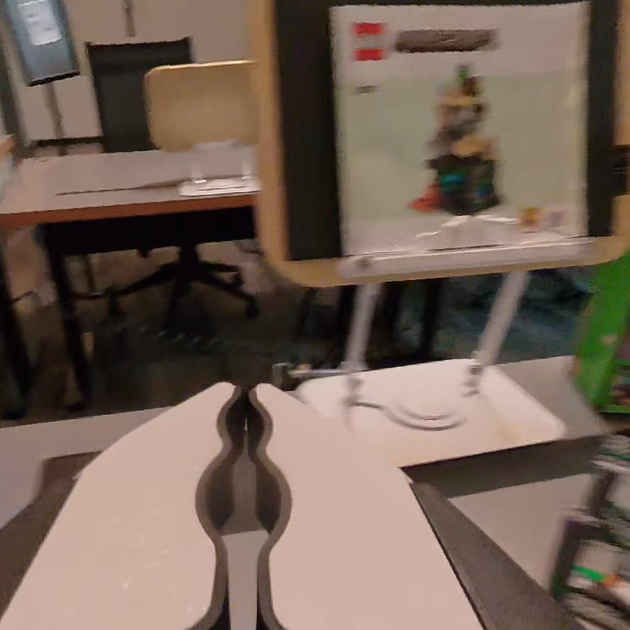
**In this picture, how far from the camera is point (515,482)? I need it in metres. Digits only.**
0.489

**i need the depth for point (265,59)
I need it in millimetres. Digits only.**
470

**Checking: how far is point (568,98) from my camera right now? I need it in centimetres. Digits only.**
52.7

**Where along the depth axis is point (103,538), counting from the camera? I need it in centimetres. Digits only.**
7.4

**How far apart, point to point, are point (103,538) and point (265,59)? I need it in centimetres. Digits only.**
45.0

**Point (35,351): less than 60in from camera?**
no

